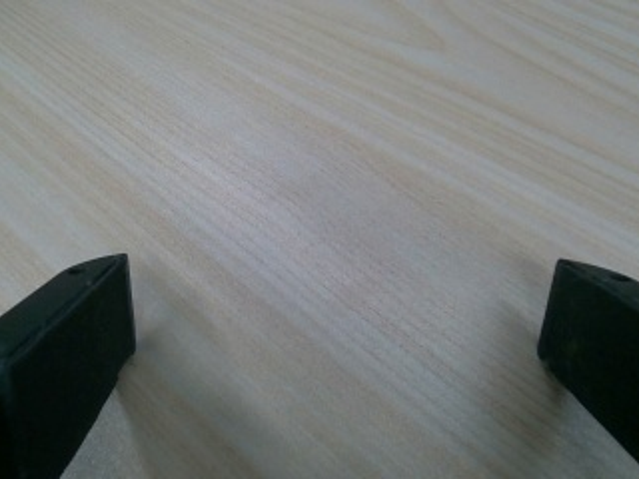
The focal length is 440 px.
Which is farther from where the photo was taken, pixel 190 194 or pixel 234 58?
pixel 234 58

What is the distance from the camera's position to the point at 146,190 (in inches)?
4.51

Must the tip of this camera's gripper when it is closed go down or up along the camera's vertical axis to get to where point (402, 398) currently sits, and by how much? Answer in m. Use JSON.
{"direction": "down", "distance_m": 0.028}

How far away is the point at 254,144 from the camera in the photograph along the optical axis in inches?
4.87

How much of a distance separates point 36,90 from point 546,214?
15.3 centimetres

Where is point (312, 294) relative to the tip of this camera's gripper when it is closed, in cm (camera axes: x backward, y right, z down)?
(0.9, -0.4, 0.7)

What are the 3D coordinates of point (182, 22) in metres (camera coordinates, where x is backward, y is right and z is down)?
(-0.146, -0.047, -0.075)

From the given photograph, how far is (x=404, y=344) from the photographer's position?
0.100m

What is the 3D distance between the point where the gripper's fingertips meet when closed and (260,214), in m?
0.022

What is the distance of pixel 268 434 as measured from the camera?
8.9 centimetres

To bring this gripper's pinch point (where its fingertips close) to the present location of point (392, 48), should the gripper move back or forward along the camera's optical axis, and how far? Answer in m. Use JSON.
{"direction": "forward", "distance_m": 0.032}

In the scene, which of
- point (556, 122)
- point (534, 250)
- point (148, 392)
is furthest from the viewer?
point (556, 122)

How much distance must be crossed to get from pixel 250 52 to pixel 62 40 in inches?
2.51

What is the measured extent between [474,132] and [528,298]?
5.1cm

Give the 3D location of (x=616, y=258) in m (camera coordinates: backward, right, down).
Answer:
(-0.113, 0.074, 0.005)

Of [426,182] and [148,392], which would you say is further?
[426,182]

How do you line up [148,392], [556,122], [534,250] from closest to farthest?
[148,392] < [534,250] < [556,122]

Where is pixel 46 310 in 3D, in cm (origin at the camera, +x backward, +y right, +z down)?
(-5.6, -3.7, 1.0)

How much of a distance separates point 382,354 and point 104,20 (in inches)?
5.60

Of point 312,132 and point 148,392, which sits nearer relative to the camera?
point 148,392

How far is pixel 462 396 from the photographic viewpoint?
0.095 metres

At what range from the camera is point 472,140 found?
0.422 feet

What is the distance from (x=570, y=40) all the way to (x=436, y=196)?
8.3 centimetres

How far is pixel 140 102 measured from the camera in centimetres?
12.9

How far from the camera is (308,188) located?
0.386 ft

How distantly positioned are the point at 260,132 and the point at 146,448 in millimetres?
86

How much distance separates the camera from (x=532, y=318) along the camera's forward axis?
0.104 meters
